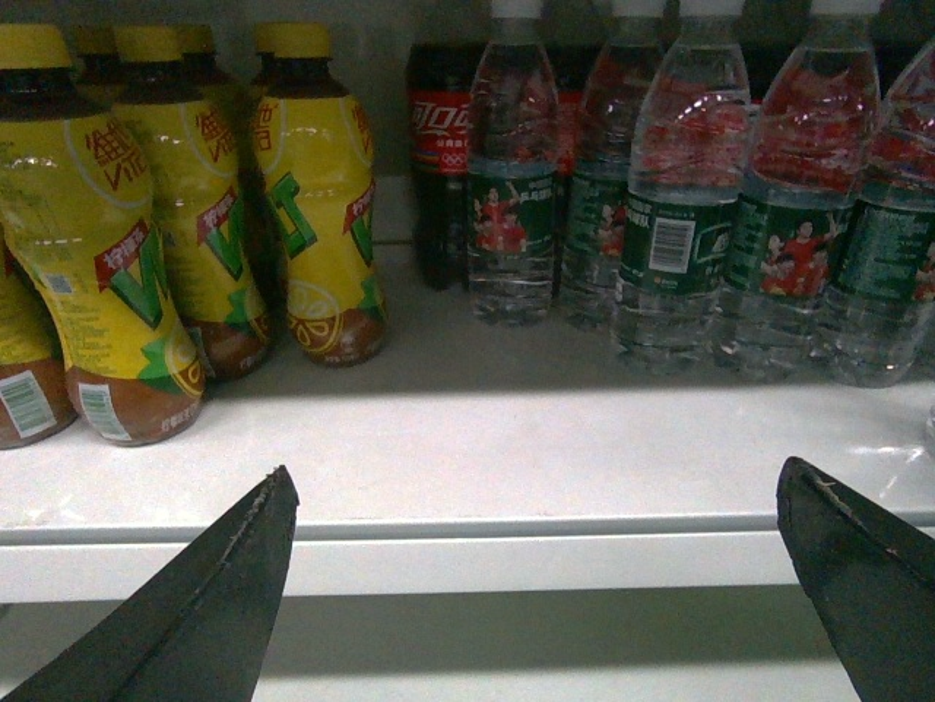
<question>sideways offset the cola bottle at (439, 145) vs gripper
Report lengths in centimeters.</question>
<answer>left by 3.9 centimeters</answer>
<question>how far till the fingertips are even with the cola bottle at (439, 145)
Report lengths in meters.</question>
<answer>0.389 meters</answer>
